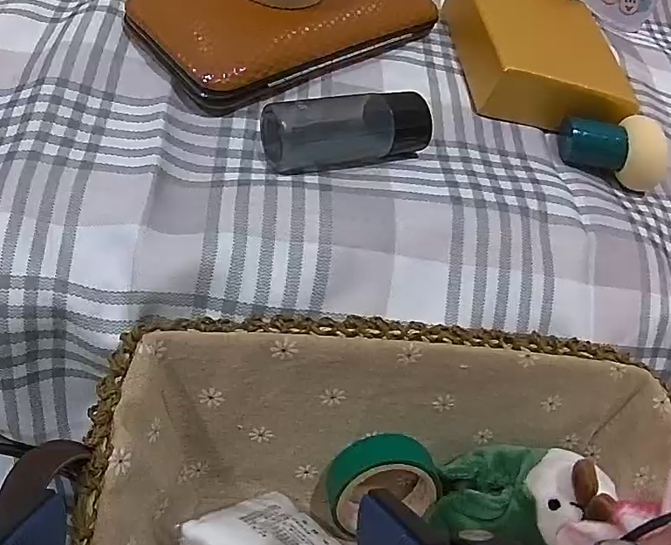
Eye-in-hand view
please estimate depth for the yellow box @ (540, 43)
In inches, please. 12.1 in.
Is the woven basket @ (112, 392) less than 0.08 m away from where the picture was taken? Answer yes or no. No.
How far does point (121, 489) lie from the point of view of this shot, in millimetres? 182 mm.
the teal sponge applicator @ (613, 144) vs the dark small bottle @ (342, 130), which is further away The teal sponge applicator.
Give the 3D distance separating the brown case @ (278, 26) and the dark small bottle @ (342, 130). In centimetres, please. 6.8 cm.
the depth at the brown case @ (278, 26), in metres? 0.285 m.
